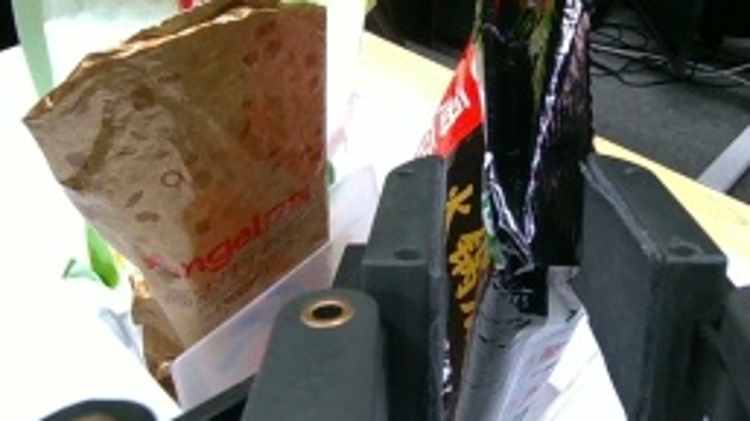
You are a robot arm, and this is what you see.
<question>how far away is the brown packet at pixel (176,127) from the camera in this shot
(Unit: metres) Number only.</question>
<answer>0.176</answer>
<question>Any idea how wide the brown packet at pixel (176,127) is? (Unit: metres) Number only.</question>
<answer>0.080</answer>
